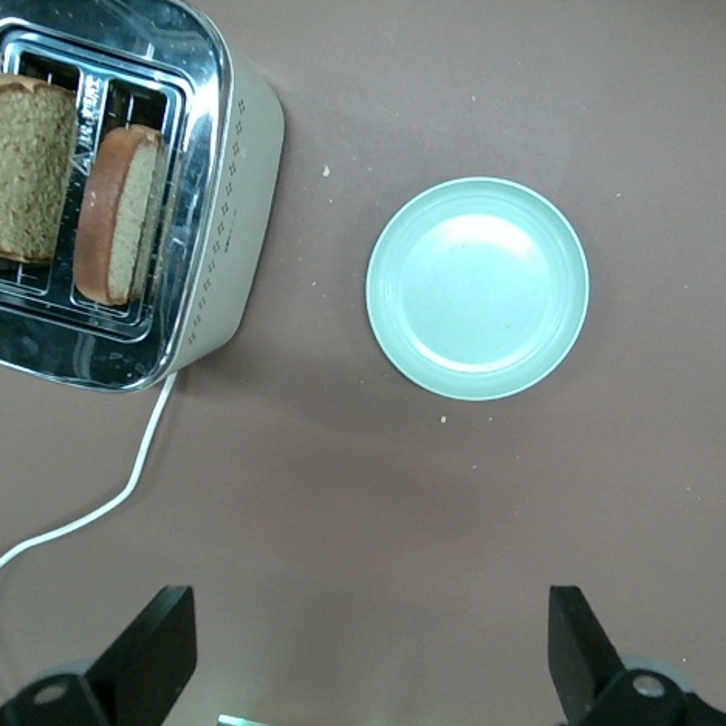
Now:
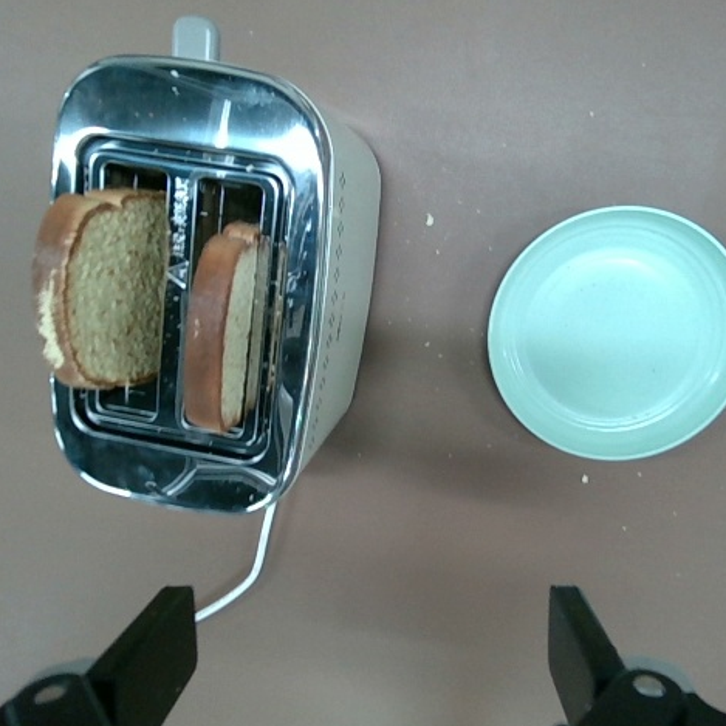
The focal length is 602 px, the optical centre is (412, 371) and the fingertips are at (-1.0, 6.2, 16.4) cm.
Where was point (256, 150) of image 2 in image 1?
[164, 62]
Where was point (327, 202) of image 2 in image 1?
[223, 118]
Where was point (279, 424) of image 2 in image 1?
[161, 311]
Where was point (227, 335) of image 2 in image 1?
[121, 212]
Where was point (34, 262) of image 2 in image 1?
out of view
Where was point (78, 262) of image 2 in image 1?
out of view
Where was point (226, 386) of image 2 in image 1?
[115, 259]
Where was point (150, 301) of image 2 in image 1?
[53, 188]
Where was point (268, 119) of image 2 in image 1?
[178, 37]
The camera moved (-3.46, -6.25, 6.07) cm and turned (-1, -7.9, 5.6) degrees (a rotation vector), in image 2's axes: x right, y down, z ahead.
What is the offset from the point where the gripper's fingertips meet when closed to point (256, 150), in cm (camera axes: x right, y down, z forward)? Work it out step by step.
Match in image 1: (164, 62)
Lens distortion: small
Corrected for the turn = (164, 62) rotated by (1, 7.9, -5.6) degrees = (227, 85)
Disparity in y = 85 − 150 = -65 px
Pixels from centre = 85 − 371 = -286 px
Depth = (focal length × move down − pixels from centre × move ahead) / disparity = (602 × (-6.25) − (-286) × 6.07) / (-65) = (-3762.5 − (-1736.02)) / (-65) = -2026.48 / (-65) = 31.2 cm
Right of the camera = (x − centre x) × depth / focal length = (256 − 412) × 31.2 / 602 = -8.1 cm
Down from the camera = (y − centre y) × depth / focal length = (150 − 371) × 31.2 / 602 = -11.5 cm
From the fingertips = (right, down, depth) − fingertips = (-8.1, -11.5, 31.2) − (-1.0, 6.2, 16.4) = (-7.1, -17.7, 14.8) cm
Would closing now pinch that exact spot? no
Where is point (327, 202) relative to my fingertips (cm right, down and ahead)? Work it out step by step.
Match in image 1: (223, 118)
Lens distortion: small
Corrected for the turn = (223, 118) rotated by (1, 7.9, -5.6) degrees = (287, 130)
Disparity in y = 130 − 202 = -72 px
Pixels from centre = 130 − 371 = -241 px
Depth = (focal length × move down − pixels from centre × move ahead) / disparity = (602 × (-6.25) − (-241) × 6.07) / (-72) = (-3762.5 − (-1462.87)) / (-72) = -2299.63 / (-72) = 31.9 cm
Right of the camera = (x − centre x) × depth / focal length = (327 − 412) × 31.9 / 602 = -4.5 cm
Down from the camera = (y − centre y) × depth / focal length = (202 − 371) × 31.9 / 602 = -9.0 cm
From the fingertips = (right, down, depth) − fingertips = (-4.5, -9.0, 31.9) − (-1.0, 6.2, 16.4) = (-3.5, -15.2, 15.5) cm
Would closing now pinch that exact spot? no
